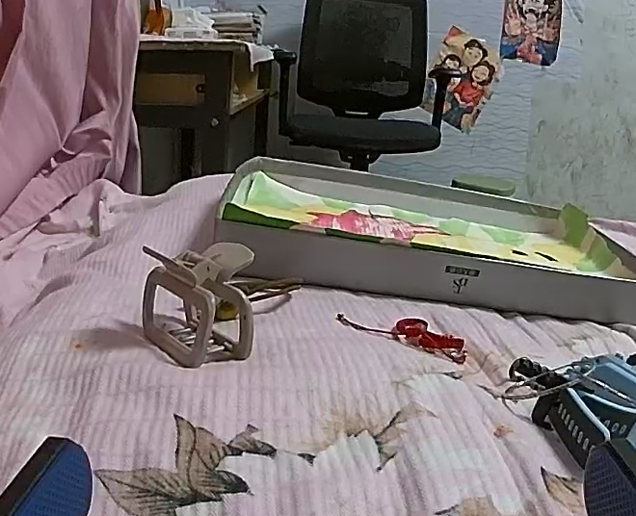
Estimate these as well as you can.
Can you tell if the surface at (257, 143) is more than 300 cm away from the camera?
no

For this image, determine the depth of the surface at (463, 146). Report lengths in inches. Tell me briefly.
From where the picture was taken, the surface at (463, 146) is about 91.5 in away.

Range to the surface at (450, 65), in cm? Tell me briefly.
The surface at (450, 65) appears at a camera distance of 222.4 cm.

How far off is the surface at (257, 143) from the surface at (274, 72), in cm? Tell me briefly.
distance from the surface at (274, 72) to the surface at (257, 143) is roughly 41.8 cm

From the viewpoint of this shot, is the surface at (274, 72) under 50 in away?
no

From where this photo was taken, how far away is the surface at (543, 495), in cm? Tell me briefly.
The distance between the lens and the surface at (543, 495) is 18.0 cm.

